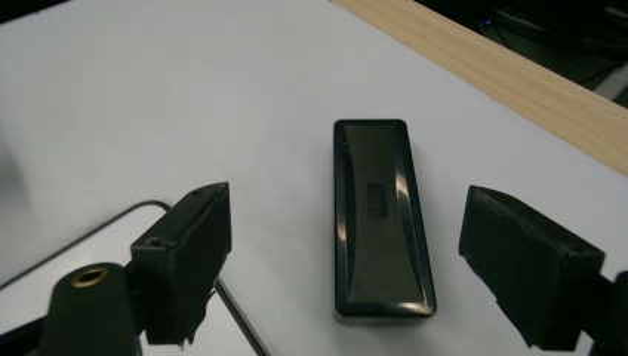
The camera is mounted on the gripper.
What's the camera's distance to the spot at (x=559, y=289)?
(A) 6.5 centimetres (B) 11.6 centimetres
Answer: (A) 6.5 centimetres
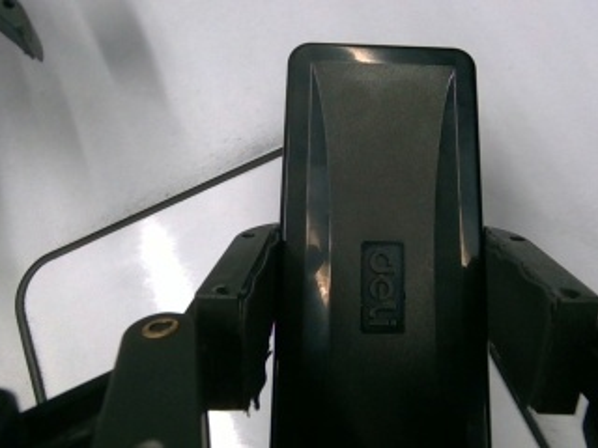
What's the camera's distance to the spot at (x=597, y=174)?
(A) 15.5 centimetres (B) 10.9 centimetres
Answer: (A) 15.5 centimetres
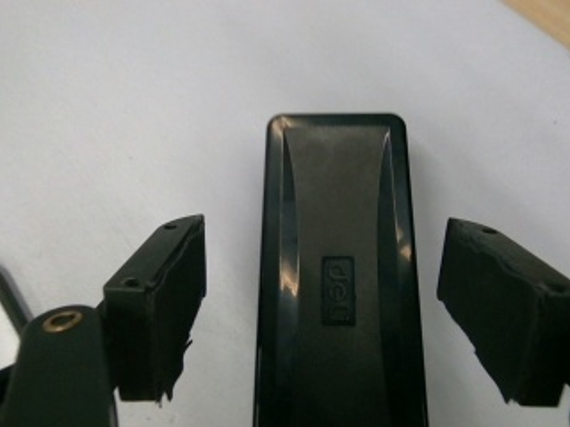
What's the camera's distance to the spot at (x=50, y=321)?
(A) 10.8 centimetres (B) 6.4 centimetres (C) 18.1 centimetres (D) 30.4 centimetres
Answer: (B) 6.4 centimetres
